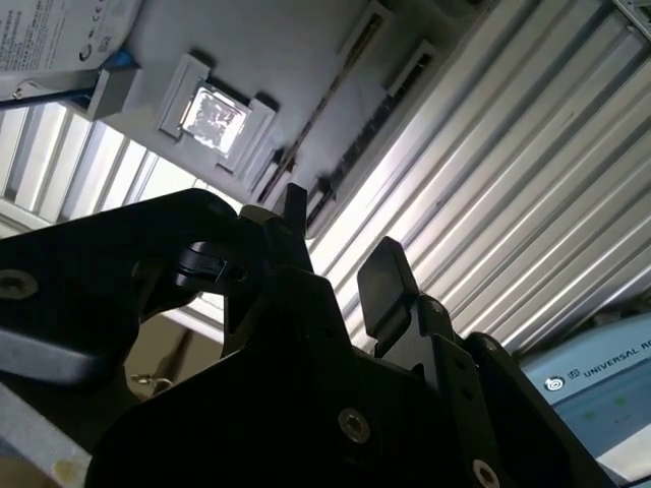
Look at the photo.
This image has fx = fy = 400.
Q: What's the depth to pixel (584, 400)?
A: About 14.0 inches from the camera.
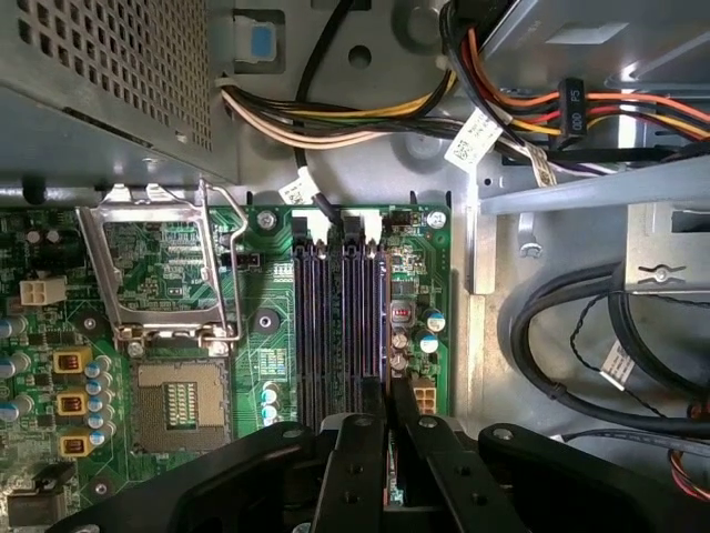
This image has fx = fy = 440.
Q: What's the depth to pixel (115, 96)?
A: About 3.4 inches from the camera.
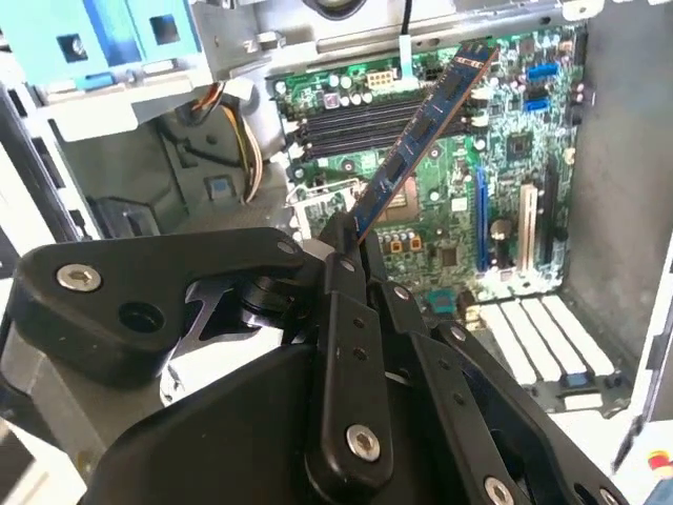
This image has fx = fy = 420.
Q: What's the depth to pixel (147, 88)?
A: About 7.7 inches from the camera.
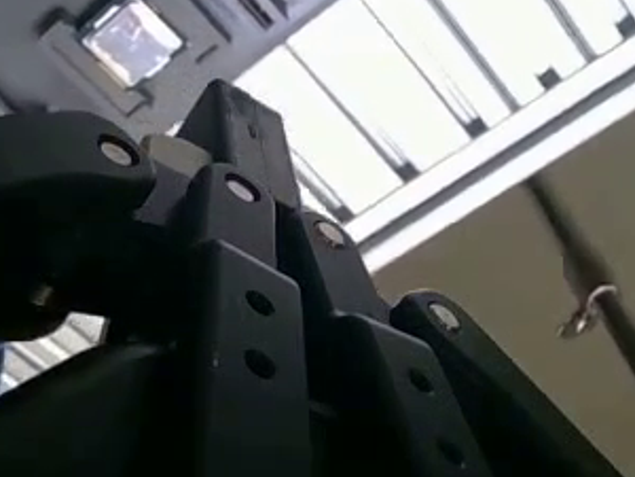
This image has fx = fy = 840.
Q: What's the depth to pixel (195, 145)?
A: About 5.7 inches from the camera.
